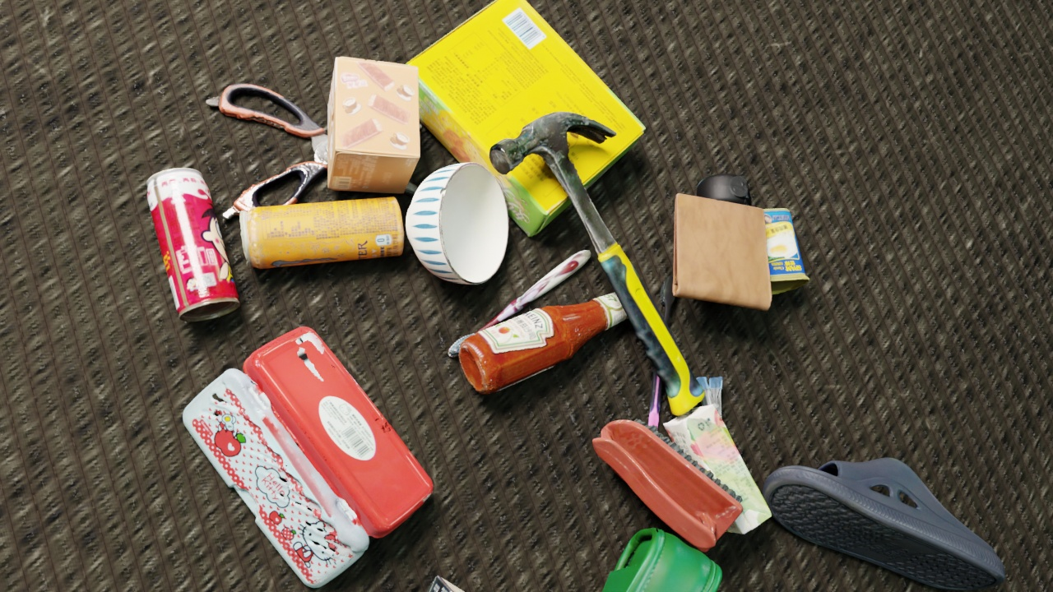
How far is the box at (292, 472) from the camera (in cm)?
66.6
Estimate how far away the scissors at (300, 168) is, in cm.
76.1
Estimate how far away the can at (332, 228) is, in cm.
71.9
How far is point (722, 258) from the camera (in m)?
0.758
